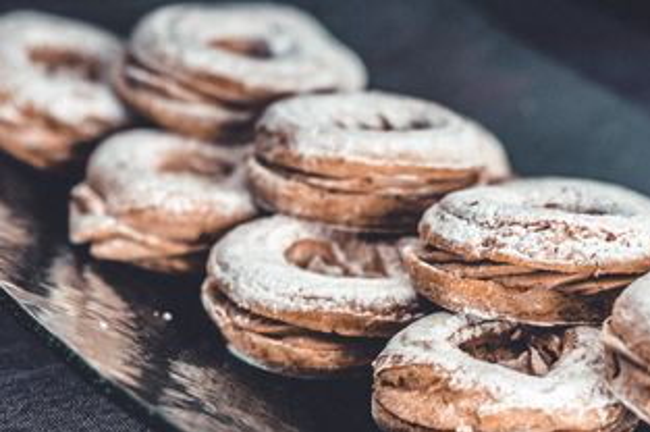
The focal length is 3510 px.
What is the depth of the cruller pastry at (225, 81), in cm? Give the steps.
Endpoints: (114, 77), (368, 75)
Real span ≈ 8.2 cm
Apparent span = √((368 - 114)² + (77 - 75)²) = 254 px
Distance = focal length · real span / apparent span = 3510 · 8.2 / 254 = 113.3 cm
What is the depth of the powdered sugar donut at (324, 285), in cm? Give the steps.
Endpoints: (200, 300), (420, 301)
Real span ≈ 6.5 cm
Apparent span = √((420 - 200)² + (301 - 300)²) = 220 px
Distance = focal length · real span / apparent span = 3510 · 6.5 / 220 = 103.7 cm
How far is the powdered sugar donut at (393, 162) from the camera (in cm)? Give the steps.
Endpoints: (255, 124), (508, 175)
Real span ≈ 7.9 cm
Apparent span = √((508 - 255)² + (175 - 124)²) = 258 px
Distance = focal length · real span / apparent span = 3510 · 7.9 / 258 = 107.5 cm
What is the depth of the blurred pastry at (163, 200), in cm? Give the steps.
Endpoints: (68, 211), (258, 211)
Real span ≈ 5.9 cm
Apparent span = 258 - 68 = 190 px
Distance = focal length · real span / apparent span = 3510 · 5.9 / 190 = 109.0 cm
